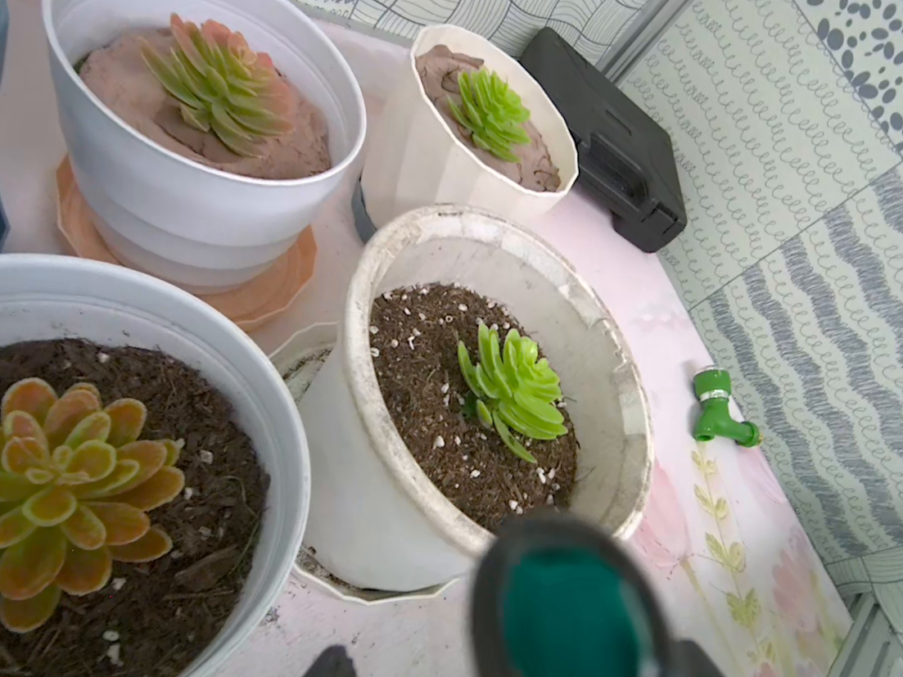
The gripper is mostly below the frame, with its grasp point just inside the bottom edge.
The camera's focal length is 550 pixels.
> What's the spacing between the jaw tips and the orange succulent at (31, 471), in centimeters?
The straight-line distance between the gripper tips and the orange succulent at (31, 471) is 13.6 centimeters.
